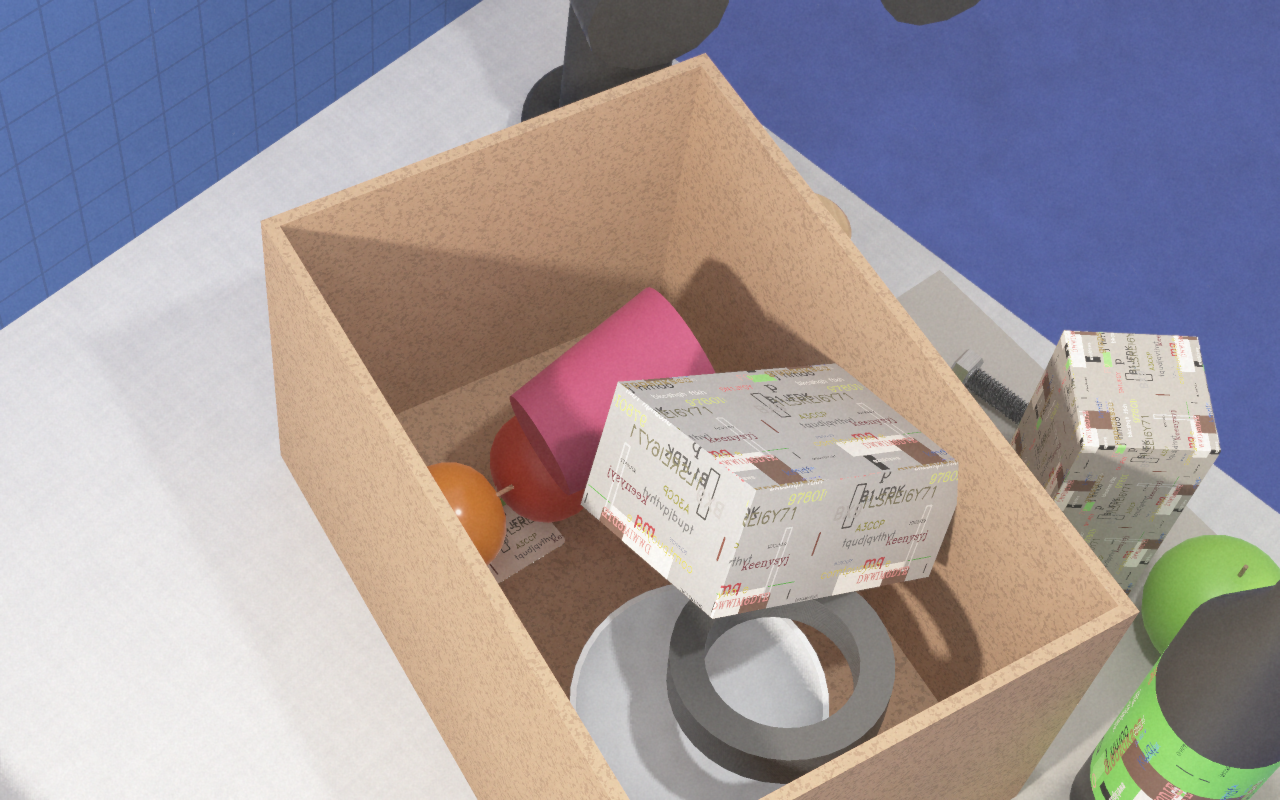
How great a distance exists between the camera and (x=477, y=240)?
1.101 meters

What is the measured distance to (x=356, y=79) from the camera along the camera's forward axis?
4.382 feet

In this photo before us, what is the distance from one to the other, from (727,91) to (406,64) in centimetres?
35.1

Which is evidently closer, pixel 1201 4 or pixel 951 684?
pixel 951 684

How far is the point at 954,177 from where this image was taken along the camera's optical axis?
7.437ft

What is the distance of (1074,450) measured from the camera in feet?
3.354

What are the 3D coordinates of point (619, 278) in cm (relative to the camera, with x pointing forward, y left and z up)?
(121.5, 1.2, 7.3)

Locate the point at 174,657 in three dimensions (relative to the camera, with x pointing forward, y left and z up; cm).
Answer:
(110.4, 25.4, -14.0)

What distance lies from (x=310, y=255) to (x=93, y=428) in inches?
9.02

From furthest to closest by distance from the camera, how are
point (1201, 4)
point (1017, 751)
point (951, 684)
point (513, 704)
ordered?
1. point (1201, 4)
2. point (951, 684)
3. point (1017, 751)
4. point (513, 704)

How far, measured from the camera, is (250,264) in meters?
1.253

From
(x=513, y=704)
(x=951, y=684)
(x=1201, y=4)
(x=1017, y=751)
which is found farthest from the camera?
(x=1201, y=4)

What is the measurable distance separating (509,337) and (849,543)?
30.3 centimetres

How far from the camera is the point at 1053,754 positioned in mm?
1126

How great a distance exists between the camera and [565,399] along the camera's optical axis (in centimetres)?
106.2

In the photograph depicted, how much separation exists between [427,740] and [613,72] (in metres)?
0.413

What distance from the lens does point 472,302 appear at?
114.8cm

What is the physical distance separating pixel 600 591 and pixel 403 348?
6.98 inches

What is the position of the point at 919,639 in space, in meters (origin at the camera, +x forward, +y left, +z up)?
(1.123, -0.155, -0.133)

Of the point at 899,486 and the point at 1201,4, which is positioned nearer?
the point at 899,486

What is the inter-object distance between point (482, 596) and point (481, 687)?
0.084 m

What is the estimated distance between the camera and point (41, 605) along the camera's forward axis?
1113 millimetres
